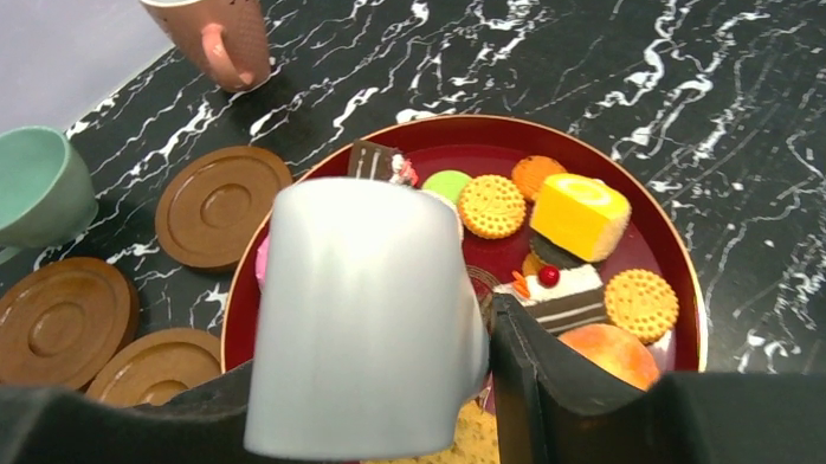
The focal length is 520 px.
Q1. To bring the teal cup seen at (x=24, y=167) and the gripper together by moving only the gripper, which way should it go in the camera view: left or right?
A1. left

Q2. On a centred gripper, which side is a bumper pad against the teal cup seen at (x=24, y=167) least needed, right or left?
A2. right

